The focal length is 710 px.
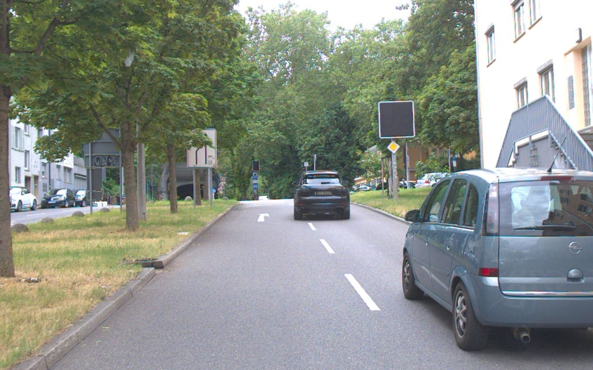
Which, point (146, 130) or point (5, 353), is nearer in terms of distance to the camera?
point (5, 353)

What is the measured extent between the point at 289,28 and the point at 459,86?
4220 centimetres

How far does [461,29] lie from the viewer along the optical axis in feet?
136

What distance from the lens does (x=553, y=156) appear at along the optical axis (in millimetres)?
17012

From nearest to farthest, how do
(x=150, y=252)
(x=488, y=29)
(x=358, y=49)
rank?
(x=150, y=252)
(x=488, y=29)
(x=358, y=49)

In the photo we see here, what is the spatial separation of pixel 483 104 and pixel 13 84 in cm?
2325

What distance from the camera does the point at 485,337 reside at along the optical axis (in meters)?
5.85

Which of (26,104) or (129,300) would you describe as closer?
(129,300)

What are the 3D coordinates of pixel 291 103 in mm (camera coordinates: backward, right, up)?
(-68872, -482, 7641)

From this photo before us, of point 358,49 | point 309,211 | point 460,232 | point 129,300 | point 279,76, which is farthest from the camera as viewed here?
point 279,76

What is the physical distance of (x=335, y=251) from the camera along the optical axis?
14.4 metres

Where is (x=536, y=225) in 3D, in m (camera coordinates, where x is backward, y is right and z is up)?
(-5.79, 1.98, -0.32)

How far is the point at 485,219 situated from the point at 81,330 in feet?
12.6

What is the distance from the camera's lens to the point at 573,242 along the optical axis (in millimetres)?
5386

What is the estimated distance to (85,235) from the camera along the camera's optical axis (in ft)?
56.2

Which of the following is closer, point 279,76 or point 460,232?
point 460,232

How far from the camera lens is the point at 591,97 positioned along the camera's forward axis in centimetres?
1833

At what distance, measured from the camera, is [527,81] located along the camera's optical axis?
2285cm

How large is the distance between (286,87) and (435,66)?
3435cm

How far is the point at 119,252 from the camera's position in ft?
40.7

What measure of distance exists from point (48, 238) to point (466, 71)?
20.4m

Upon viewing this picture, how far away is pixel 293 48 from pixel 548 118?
53.9 meters

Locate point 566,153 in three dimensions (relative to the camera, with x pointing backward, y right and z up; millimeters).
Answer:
(-16040, 6173, 689)
